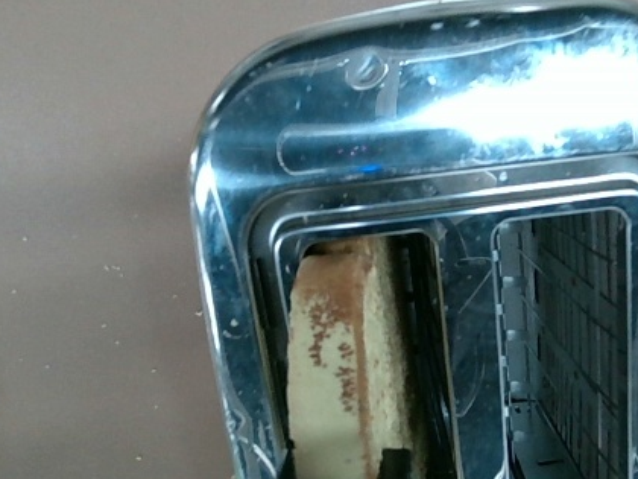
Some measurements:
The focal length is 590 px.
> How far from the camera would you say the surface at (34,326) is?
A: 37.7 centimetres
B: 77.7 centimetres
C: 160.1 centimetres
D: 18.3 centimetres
A
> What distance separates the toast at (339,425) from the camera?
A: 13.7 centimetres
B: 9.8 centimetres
A
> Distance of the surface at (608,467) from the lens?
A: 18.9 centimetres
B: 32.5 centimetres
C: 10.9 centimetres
A
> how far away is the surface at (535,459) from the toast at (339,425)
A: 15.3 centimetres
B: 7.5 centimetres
A
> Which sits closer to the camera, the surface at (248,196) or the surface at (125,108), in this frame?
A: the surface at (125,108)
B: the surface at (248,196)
B
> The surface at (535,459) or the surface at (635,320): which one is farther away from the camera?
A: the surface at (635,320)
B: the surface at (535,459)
B
